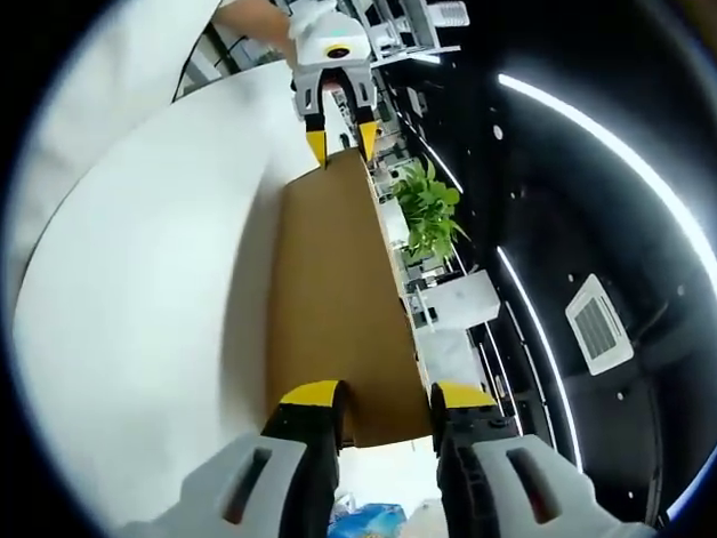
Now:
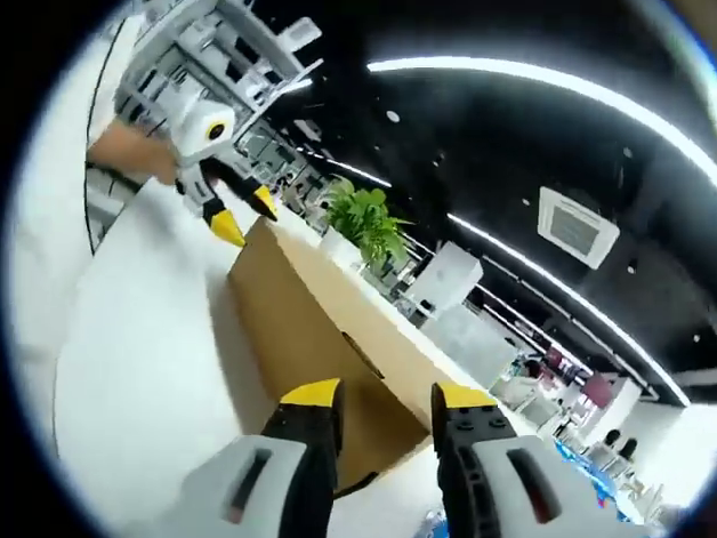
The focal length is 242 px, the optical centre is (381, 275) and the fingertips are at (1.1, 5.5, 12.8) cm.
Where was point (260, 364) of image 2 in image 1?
[271, 302]
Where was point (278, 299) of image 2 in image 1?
[328, 232]
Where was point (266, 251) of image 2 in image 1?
[348, 183]
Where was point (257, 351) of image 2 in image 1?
[275, 283]
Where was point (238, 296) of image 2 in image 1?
[284, 212]
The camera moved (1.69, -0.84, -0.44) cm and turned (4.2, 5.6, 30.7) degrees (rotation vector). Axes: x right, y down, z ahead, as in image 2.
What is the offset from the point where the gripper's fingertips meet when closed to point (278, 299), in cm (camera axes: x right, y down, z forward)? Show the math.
In image 1: (328, 232)
Lens distortion: too large to triangulate
Depth by eye ≈ 19.3 cm
Right of the camera ≈ -8.9 cm
Down from the camera ≈ 2.1 cm
Offset = (right, down, depth) - fingertips = (-8.9, 2.1, 19.3) - (1.1, 5.5, 12.8) = (-10.0, -3.4, 6.5) cm
Between the fingers? no
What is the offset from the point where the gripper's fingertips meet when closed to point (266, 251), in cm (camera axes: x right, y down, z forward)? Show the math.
In image 1: (348, 183)
Lens distortion: too large to triangulate
Depth by eye ≈ 22.9 cm
Right of the camera ≈ -11.9 cm
Down from the camera ≈ -2.4 cm
Offset = (right, down, depth) - fingertips = (-11.9, -2.4, 22.9) - (1.1, 5.5, 12.8) = (-13.0, -7.9, 10.1) cm
Between the fingers? no
